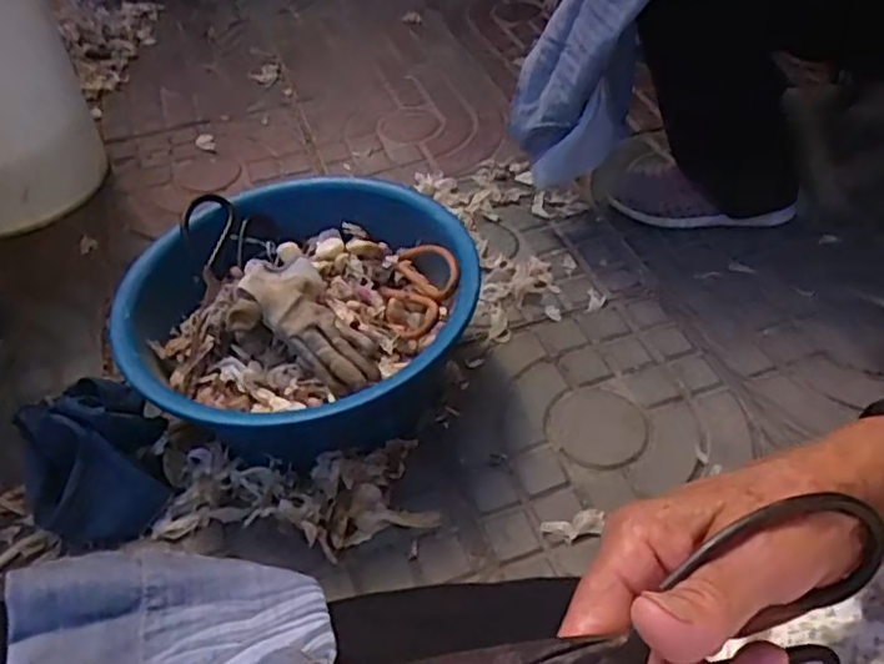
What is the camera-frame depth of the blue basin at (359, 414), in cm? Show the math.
Opposite edges: (109, 318), (472, 318)
Physical size across the line of sight: about 36.5 cm
Apparent size = 472 - 109 = 363 px
Focal length: about 740 px
Depth = focal length * physical size / apparent size = 740 * 36.5 / 363 = 74.4 cm
